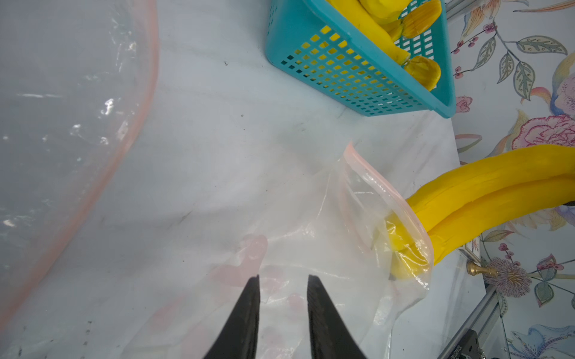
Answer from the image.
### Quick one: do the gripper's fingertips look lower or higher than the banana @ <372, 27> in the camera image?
The gripper's fingertips are lower in the camera image.

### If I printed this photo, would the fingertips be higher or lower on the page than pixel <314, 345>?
In the photo, the fingertips appear higher than pixel <314, 345>.

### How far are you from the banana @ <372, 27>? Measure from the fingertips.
About 279 millimeters from the banana @ <372, 27>.

